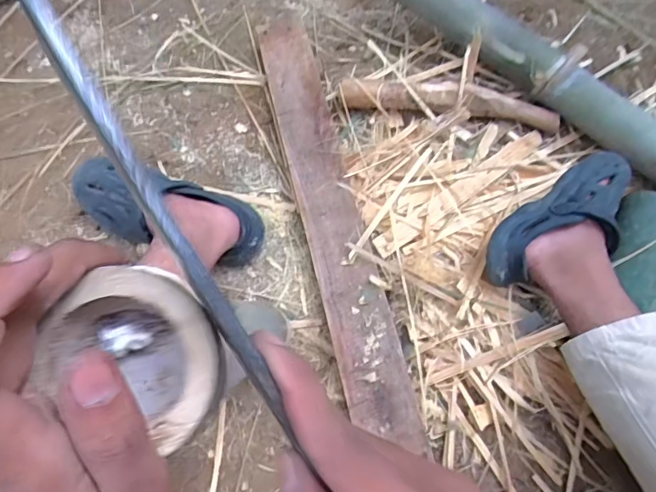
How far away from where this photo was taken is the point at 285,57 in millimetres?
816

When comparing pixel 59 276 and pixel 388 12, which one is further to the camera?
pixel 388 12

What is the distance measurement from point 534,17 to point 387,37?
0.882 ft

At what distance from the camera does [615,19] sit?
2.997 feet

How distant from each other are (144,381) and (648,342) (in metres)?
0.52

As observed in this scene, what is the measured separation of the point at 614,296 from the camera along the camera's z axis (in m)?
0.55

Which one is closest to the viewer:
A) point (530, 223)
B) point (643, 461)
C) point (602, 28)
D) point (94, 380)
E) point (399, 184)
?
point (94, 380)

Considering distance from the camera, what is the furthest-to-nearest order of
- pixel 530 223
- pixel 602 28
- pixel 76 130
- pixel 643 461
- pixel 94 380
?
pixel 602 28
pixel 76 130
pixel 530 223
pixel 643 461
pixel 94 380

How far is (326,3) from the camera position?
942 mm

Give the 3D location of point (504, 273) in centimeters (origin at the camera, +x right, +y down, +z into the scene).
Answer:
(22.1, 3.4, 60.3)

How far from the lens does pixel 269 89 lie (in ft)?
2.69

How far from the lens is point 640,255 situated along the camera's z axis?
0.64 m

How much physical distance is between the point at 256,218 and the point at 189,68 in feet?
1.12

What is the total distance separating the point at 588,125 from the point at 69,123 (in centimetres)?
85.0

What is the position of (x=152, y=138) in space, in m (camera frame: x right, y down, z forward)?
(-0.279, -0.171, 0.781)

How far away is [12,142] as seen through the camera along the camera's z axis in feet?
2.68

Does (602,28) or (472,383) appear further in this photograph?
(602,28)

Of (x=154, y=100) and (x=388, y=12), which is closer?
(x=154, y=100)

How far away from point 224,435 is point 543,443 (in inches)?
16.06

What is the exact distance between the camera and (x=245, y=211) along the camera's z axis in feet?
2.26

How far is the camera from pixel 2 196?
2.528 ft

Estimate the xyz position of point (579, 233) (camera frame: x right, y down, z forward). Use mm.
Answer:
(312, -16, 596)

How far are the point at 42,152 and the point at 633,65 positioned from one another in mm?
1015
